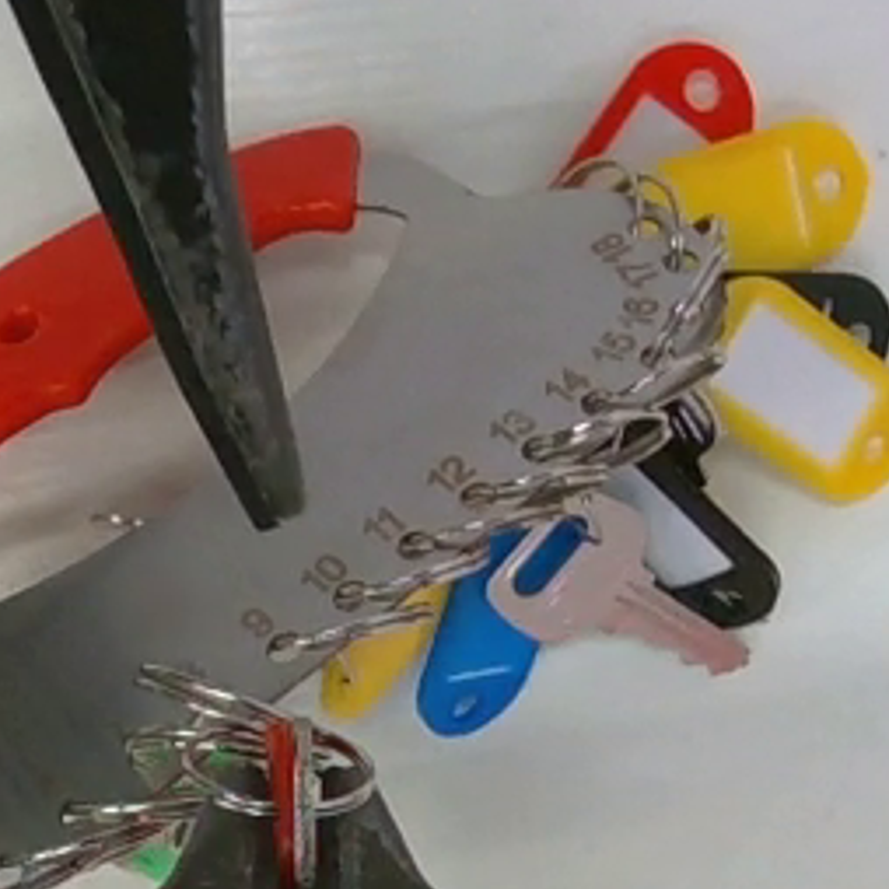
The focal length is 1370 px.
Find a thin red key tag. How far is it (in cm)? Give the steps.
Position in the image: (684, 89)
Edge pixels: (638, 59), (665, 154)
Size in the image = √((665 - 638)² + (154 - 59)²) = 99 px
Physical size ≈ 1.4 cm
Depth = focal length · physical size / size in the image = 1370 · 1.4 / 99 = 19.4 cm
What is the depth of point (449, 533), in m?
0.16
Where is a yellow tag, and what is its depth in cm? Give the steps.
Position in the image: (824, 407)
Edge pixels: (758, 450), (847, 334)
Size in the image = √((847 - 758)² + (450 - 334)²) = 146 px
Physical size ≈ 2.2 cm
Depth = focal length · physical size / size in the image = 1370 · 2.2 / 146 = 20.6 cm
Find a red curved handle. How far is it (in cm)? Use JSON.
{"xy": [29, 337], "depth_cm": 19.3}
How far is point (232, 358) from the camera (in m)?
0.10
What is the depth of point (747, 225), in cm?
20.1
